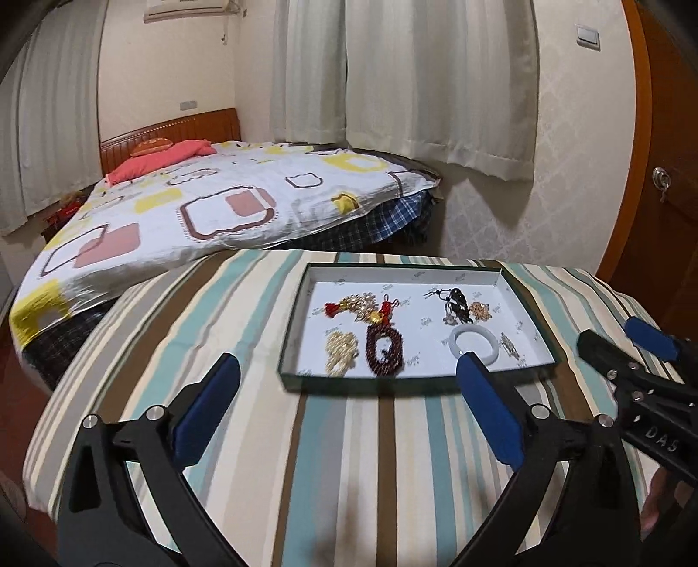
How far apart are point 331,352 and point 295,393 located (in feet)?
0.213

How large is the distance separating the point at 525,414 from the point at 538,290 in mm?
460

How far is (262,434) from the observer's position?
224 mm

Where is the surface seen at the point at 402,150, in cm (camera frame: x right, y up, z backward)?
(21.3, 51.7, -96.1)

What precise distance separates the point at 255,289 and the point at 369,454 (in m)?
0.306

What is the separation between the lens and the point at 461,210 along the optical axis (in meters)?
1.002

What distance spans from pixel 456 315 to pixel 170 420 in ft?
1.234

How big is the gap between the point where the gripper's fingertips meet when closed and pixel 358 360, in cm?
18.7

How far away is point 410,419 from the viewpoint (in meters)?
0.243

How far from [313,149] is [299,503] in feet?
4.906

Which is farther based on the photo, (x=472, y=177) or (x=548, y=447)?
(x=472, y=177)

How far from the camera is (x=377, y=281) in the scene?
434 mm

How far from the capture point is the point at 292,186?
2.607 feet

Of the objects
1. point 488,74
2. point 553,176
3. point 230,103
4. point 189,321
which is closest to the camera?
point 189,321

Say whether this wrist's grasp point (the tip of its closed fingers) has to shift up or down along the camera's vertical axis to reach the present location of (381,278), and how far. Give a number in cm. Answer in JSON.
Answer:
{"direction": "up", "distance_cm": 3.9}

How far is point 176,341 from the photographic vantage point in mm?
314

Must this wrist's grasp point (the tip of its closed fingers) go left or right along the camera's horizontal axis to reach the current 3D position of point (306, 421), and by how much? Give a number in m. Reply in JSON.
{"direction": "left", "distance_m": 0.042}

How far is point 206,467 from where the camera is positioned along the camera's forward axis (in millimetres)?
184

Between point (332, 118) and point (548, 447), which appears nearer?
point (548, 447)

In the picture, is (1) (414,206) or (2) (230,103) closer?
(1) (414,206)

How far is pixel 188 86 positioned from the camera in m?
1.686

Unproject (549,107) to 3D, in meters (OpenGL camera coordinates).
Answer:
(0.656, 0.567, -0.550)

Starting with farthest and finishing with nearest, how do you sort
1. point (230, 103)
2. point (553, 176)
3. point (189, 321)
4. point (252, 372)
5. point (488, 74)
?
point (230, 103)
point (553, 176)
point (488, 74)
point (189, 321)
point (252, 372)

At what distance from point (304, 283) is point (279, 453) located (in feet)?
0.810

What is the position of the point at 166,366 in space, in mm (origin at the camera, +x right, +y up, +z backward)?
(-236, -110, -278)

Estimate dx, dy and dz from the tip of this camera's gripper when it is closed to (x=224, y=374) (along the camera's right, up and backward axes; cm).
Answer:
(-4.8, -0.2, 3.9)

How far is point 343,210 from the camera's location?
2.564ft
